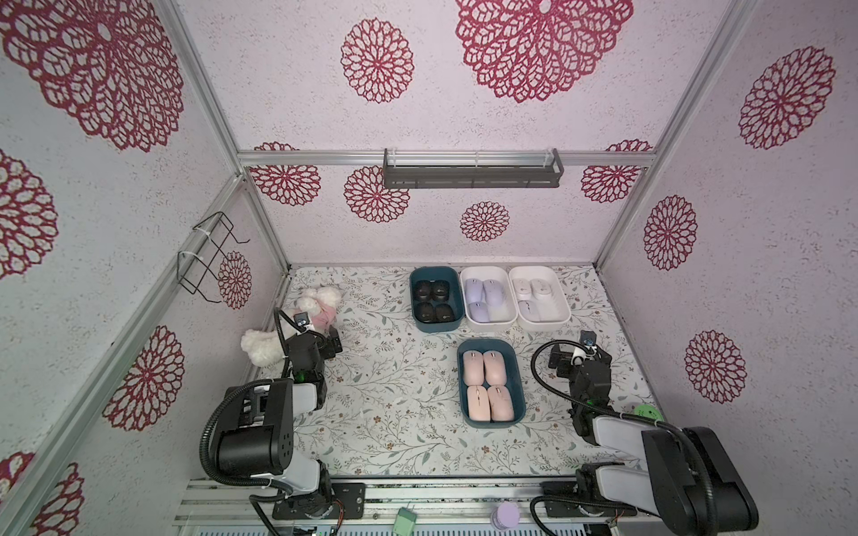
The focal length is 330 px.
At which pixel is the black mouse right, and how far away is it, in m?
(421, 289), 1.132 m
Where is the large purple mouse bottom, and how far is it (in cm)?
(495, 291), 112.3 cm
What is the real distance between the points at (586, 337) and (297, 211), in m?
0.944
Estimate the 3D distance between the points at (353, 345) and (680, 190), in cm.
101.9
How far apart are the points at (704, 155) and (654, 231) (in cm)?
23.8
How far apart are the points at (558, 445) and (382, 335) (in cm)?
57.4
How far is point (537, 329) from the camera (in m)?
1.058
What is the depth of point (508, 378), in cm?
93.9
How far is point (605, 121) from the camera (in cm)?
88.7
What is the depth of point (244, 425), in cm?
51.0
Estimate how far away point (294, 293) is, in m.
1.174
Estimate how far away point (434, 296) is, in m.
1.120
